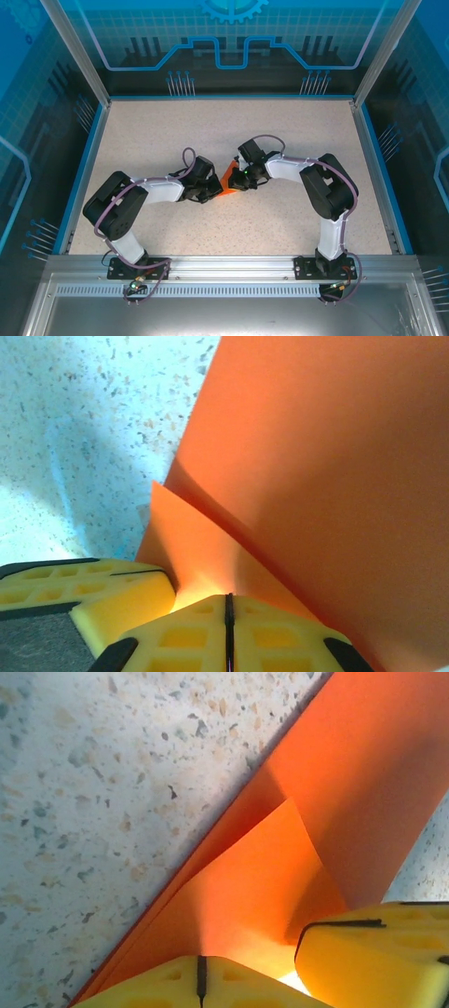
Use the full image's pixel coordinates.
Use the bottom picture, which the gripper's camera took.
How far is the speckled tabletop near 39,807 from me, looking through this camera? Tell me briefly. Approximately 6.3cm.
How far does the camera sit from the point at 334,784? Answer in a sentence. The camera is 11.4cm from the point at 334,784.
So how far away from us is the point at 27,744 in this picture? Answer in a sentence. That's 5.9cm.
